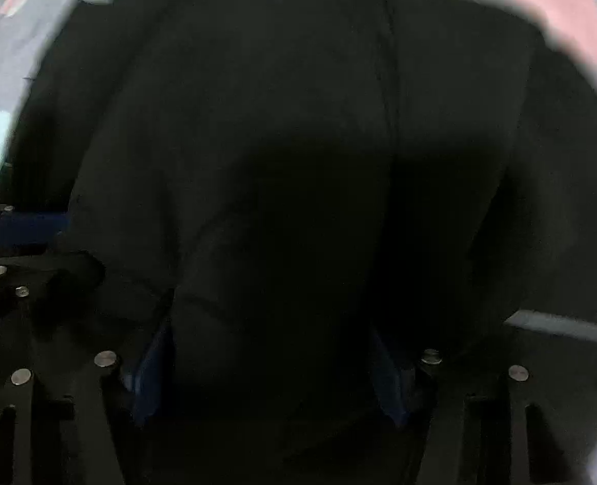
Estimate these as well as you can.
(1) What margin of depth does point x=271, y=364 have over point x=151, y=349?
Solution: Approx. 0.9 in.
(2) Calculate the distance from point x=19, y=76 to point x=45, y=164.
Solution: Approx. 8.0 in.
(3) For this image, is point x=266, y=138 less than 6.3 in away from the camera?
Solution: Yes.
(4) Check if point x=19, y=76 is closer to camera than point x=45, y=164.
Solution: No.
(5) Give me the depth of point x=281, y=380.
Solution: Approx. 4.0 in.
